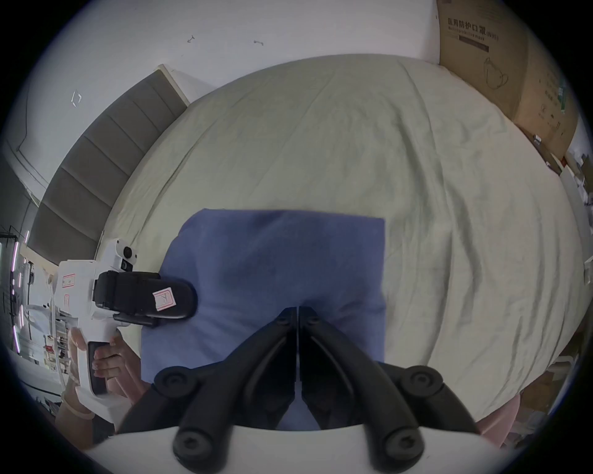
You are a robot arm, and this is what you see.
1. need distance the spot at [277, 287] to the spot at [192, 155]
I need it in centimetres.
approx. 35.9 cm
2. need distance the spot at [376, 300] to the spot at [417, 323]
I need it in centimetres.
approx. 4.2 cm
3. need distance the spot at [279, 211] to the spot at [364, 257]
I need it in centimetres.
approx. 9.5 cm
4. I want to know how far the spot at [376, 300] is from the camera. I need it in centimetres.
approx. 12.3 cm
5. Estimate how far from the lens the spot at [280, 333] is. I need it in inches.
approx. 3.0 in
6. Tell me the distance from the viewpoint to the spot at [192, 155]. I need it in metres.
approx. 0.322 m
